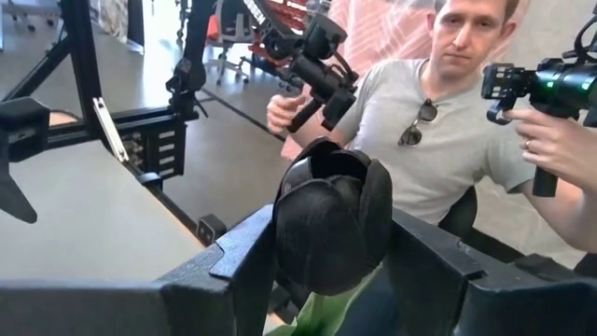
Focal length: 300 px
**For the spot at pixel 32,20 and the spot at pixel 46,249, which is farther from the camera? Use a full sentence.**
Comparing the spot at pixel 46,249 and the spot at pixel 32,20, the more distant object is the spot at pixel 32,20.

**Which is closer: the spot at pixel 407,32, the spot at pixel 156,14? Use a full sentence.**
Depth-wise, of the spot at pixel 407,32 and the spot at pixel 156,14, the nearer is the spot at pixel 407,32.

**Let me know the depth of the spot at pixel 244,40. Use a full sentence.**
In camera coordinates, the spot at pixel 244,40 has a depth of 3.28 metres.

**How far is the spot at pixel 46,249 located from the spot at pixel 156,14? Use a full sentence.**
The distance from the spot at pixel 46,249 to the spot at pixel 156,14 is 4.36 metres.

